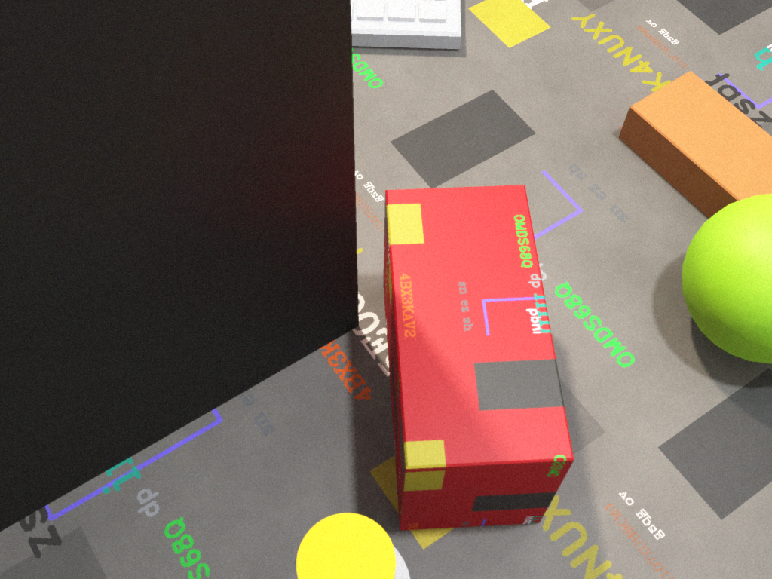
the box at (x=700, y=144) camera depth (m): 0.473
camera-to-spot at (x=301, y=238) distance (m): 0.352
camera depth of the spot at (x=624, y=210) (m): 0.482
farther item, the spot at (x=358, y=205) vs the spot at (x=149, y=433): spot at (x=358, y=205)
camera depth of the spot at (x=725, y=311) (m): 0.395
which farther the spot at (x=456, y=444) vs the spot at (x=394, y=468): spot at (x=394, y=468)
